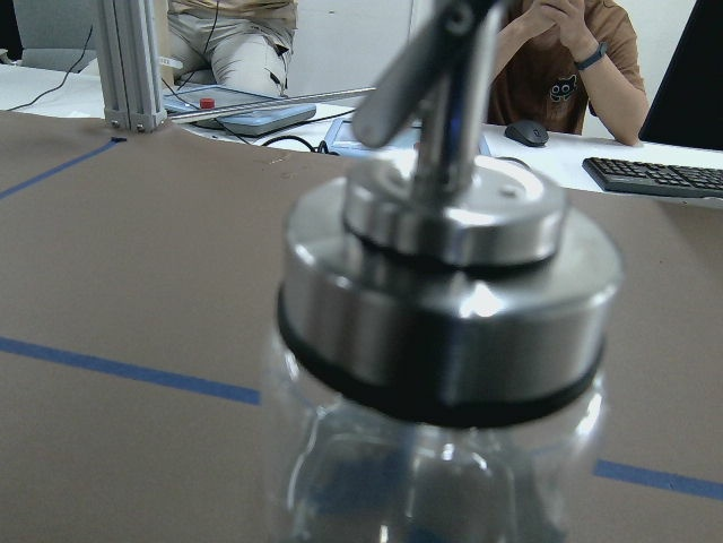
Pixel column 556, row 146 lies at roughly 111.0 cm from the camera.
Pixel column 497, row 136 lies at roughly 114.5 cm from the camera.
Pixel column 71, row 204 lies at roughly 45.5 cm from the camera.
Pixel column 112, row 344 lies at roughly 30.0 cm from the camera.
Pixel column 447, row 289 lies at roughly 8.5 cm from the camera.
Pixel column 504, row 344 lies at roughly 9.3 cm from the camera.
